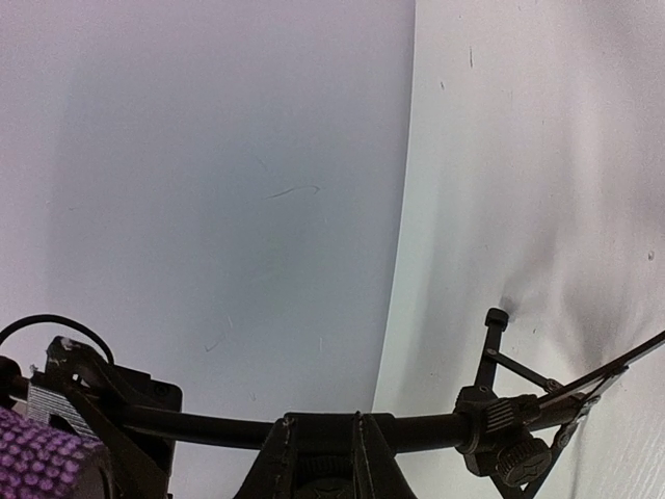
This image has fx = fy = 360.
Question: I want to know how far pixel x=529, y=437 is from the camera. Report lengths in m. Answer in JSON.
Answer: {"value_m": 0.112}

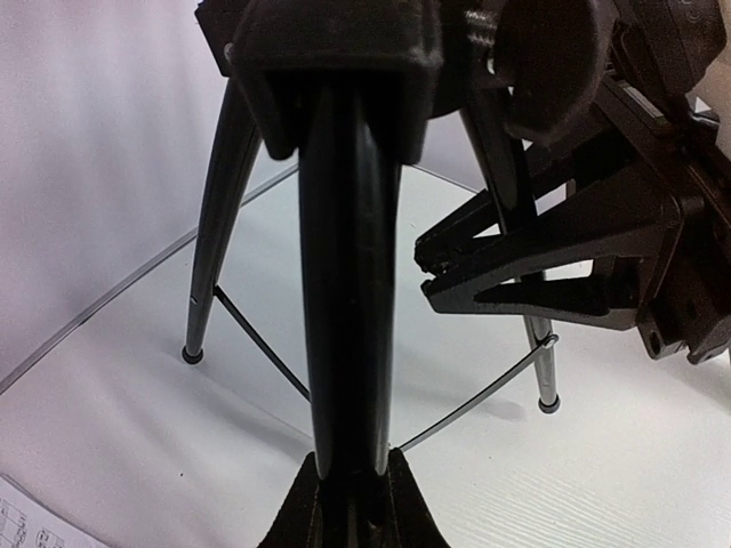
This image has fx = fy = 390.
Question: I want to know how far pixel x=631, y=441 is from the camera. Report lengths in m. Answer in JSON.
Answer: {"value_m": 0.291}

